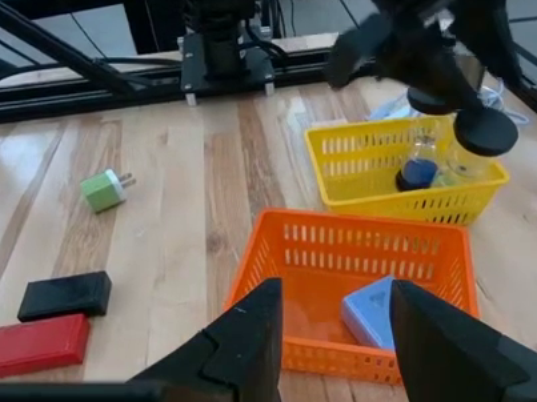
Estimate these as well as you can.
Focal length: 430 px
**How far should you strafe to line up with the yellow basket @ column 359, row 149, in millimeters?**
Right by 51 millimeters.

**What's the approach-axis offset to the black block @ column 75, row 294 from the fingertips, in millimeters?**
Approx. 200 millimeters.

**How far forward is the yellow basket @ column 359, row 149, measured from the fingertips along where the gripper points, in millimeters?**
Approx. 335 millimeters.

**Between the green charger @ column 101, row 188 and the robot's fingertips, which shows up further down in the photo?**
The robot's fingertips.

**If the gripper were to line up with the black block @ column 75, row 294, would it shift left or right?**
Left.

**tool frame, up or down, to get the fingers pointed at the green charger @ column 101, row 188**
Down.

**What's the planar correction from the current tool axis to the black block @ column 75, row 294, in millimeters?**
Left by 184 millimeters, then down by 114 millimeters.

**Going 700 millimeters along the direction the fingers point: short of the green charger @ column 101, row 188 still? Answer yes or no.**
No.

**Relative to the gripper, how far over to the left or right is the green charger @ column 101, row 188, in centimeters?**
Left by 19.9 centimeters.

